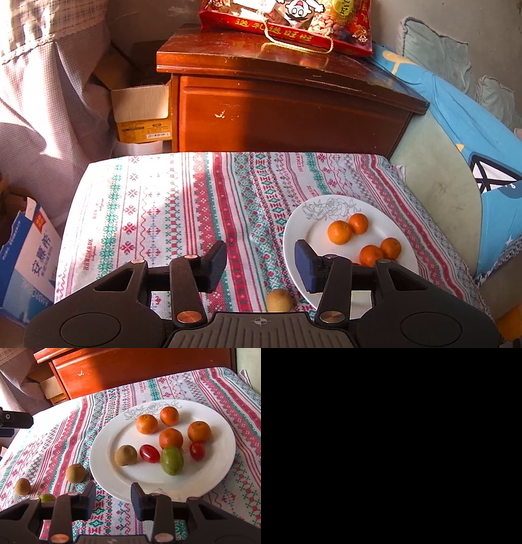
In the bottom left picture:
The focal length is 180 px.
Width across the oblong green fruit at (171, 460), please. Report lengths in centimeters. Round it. Around 3 cm
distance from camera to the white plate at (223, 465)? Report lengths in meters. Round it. Around 0.17 m
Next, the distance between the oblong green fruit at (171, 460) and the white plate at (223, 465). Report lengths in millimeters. Around 63 mm
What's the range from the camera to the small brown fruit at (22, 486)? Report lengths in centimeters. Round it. Around 25 cm
